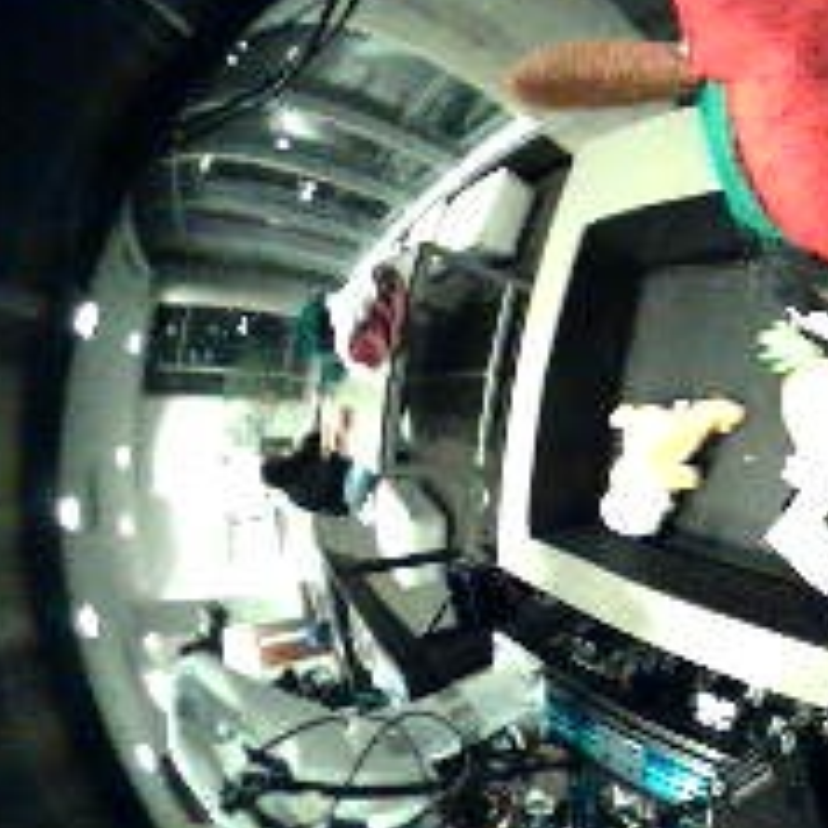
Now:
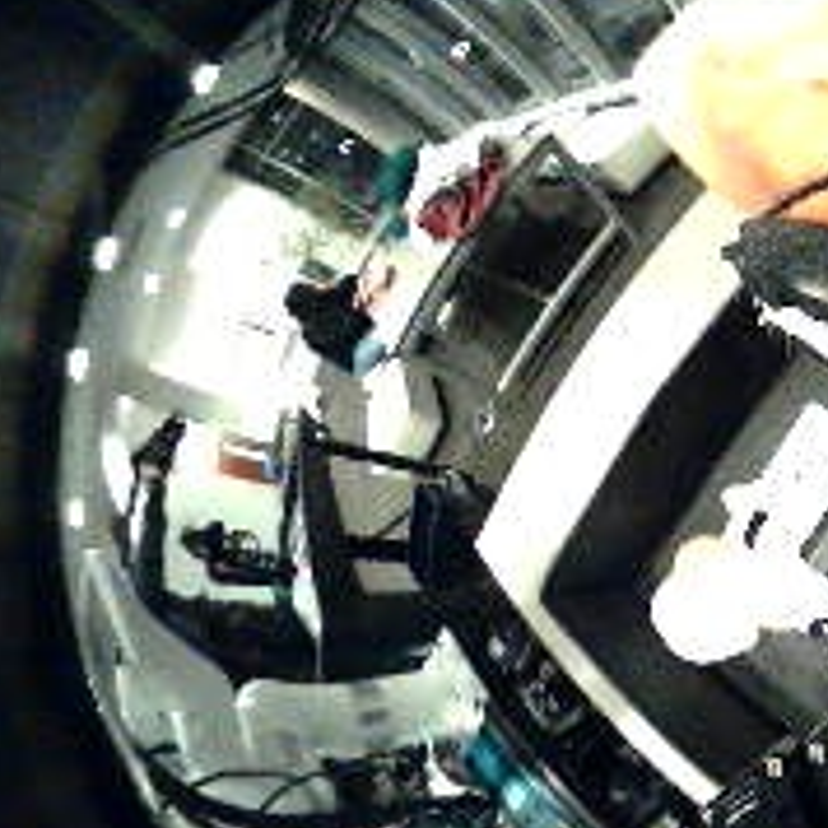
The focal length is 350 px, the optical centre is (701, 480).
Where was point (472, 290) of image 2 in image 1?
[419, 397]
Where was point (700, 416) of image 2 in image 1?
[581, 383]
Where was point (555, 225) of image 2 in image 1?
[463, 311]
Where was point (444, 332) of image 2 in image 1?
[412, 443]
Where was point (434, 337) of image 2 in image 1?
[406, 451]
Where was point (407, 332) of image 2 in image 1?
[383, 451]
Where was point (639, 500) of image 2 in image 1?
[568, 450]
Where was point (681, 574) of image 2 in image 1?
[613, 484]
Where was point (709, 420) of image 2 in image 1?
[591, 384]
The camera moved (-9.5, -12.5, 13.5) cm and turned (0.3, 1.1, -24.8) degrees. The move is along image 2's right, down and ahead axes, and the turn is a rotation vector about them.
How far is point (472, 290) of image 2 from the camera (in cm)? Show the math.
In image 1: (419, 397)
Lens distortion: too large to triangulate
Depth by eye ~ 192.2 cm
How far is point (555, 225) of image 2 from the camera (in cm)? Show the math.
In image 1: (463, 311)
Lens distortion: too large to triangulate
Depth by eye ~ 171.3 cm
